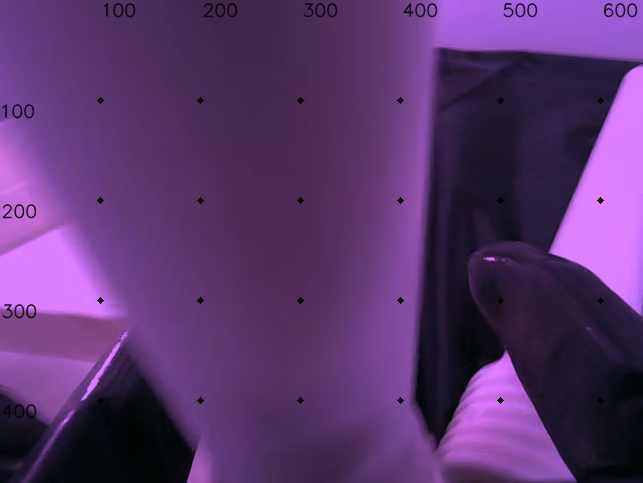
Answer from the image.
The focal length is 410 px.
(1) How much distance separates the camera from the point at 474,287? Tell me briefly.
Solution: 4.0 inches.
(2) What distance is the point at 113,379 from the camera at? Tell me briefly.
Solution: I'd say 2.6 inches.
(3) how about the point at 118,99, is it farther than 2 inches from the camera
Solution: yes
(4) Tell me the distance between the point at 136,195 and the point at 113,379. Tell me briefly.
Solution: 1.3 inches
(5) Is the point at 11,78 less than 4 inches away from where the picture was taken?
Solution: yes
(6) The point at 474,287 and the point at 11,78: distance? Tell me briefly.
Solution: It's about 3.8 inches.
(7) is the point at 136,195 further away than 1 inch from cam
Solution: yes
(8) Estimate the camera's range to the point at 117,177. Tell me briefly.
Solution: Maybe 3.0 inches.
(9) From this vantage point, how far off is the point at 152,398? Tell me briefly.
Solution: Looks like 2.7 inches.
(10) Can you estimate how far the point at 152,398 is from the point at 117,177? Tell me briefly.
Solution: Somewhere around 1.6 inches.
